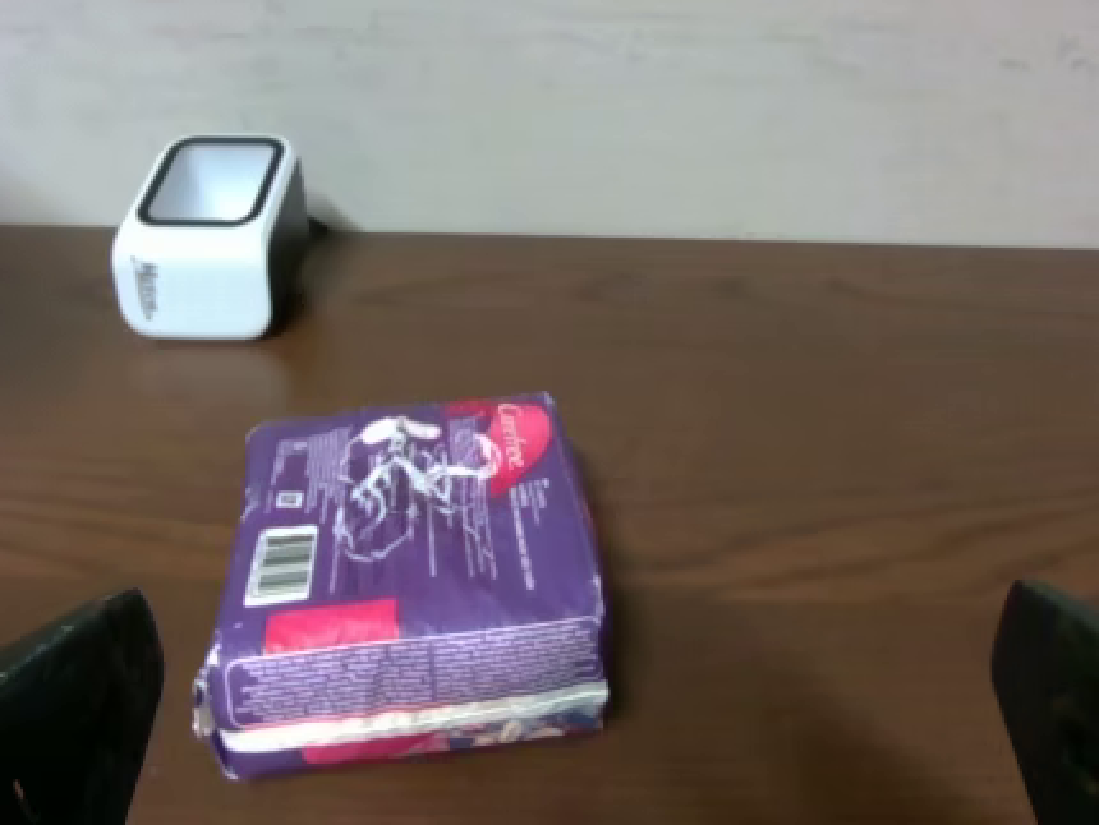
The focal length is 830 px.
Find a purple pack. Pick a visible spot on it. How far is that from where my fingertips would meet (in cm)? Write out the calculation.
Where the fingertips would meet: at (563, 666), depth ≈ 9.5 cm
Purple pack: at (410, 621), depth ≈ 22.5 cm
Ahead = object depth − fingertip depth = 22.5 − 9.5 = 13.0 cm
Right of the fingertips ≈ -4.2 cm
Down from the fingertips ≈ 3.6 cm
Straight-line distance = √(ahead² + right² + down²) = √(13.0² + (-4.2)² + 3.6²) = 14.1 cm
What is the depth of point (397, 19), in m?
0.526
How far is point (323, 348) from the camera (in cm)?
46.9
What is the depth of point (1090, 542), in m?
0.337
